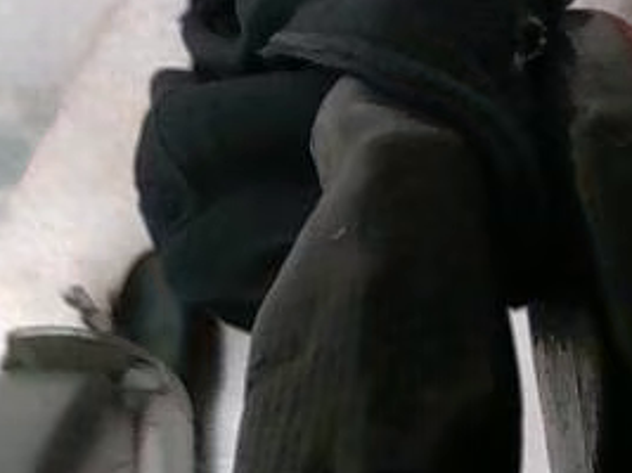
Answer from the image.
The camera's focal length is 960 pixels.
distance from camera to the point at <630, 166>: 66 millimetres
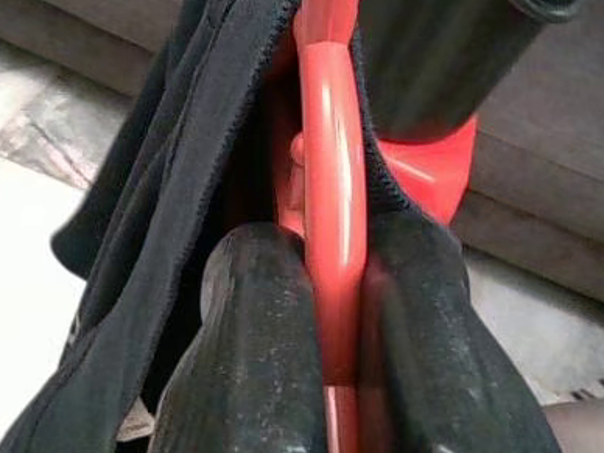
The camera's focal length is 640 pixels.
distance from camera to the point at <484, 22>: 561 millimetres
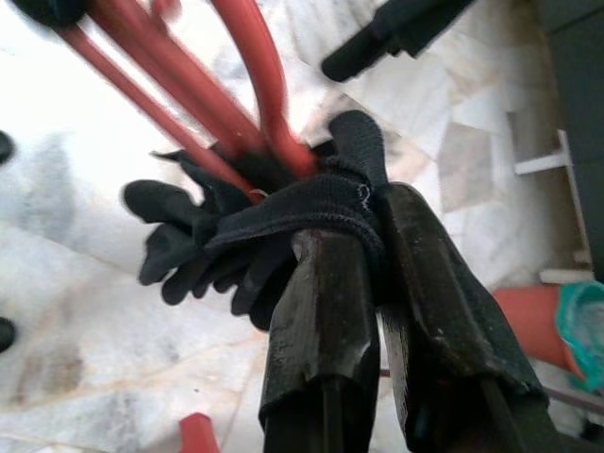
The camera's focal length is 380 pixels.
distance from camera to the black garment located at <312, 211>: 79 millimetres
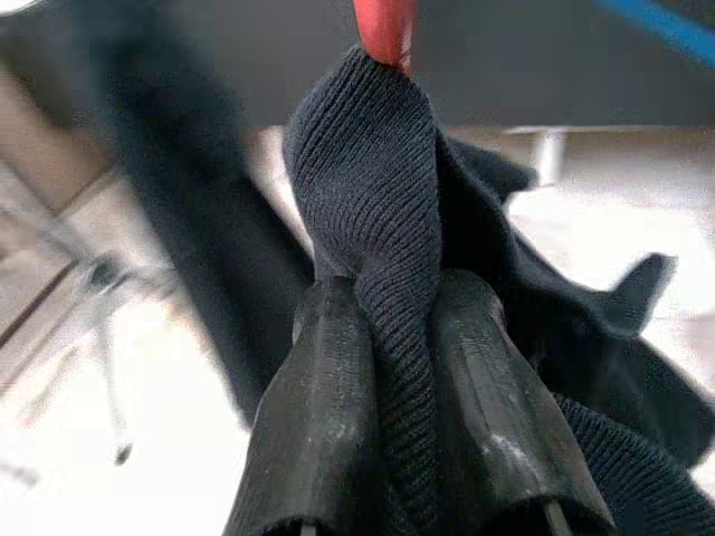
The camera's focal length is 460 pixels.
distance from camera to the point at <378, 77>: 75 millimetres
